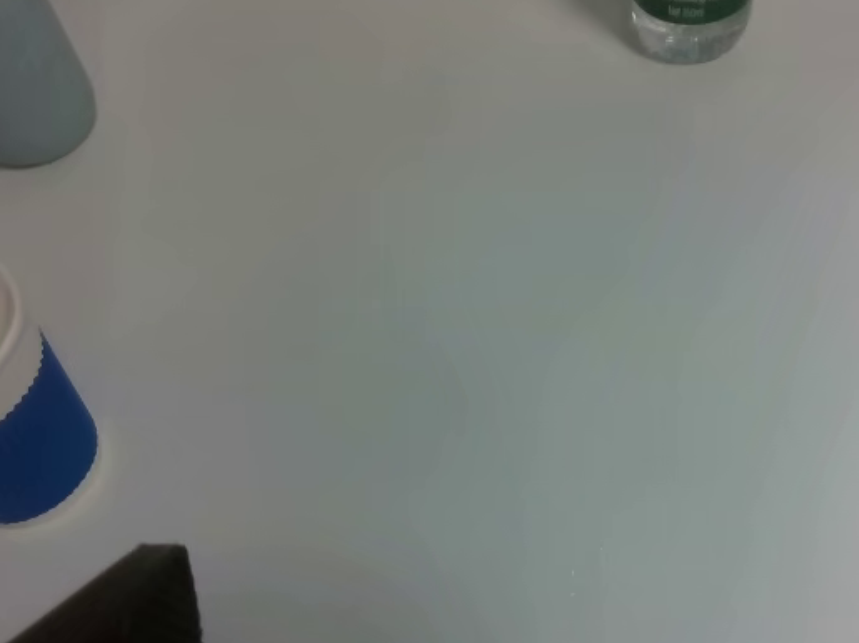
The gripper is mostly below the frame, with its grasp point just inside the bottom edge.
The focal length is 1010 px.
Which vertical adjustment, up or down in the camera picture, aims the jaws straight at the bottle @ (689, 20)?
As shown by the wrist cam, the gripper reaches the bottle @ (689, 20) in aim by moving up.
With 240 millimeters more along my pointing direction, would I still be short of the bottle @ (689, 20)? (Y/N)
Y
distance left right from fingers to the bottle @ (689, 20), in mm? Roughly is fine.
Centering the tool tip on the bottle @ (689, 20) calls for a sideways translation of 85 millimeters right.
